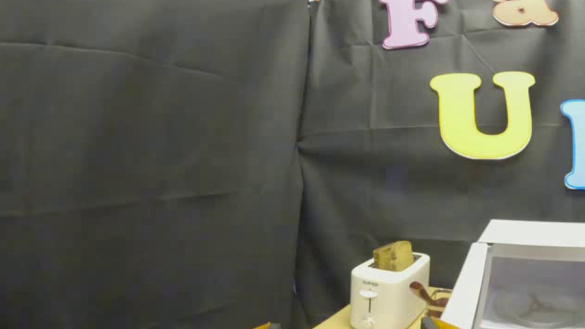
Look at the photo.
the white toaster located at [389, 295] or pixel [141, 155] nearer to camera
The white toaster located at [389, 295] sits closer.
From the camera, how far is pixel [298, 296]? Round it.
It's 104 centimetres away.
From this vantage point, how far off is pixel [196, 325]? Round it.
Looks like 71 centimetres.
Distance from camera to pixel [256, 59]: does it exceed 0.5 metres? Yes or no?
Yes
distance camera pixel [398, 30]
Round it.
The camera is 106 centimetres from pixel [398, 30].
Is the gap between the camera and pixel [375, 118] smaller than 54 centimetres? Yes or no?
No
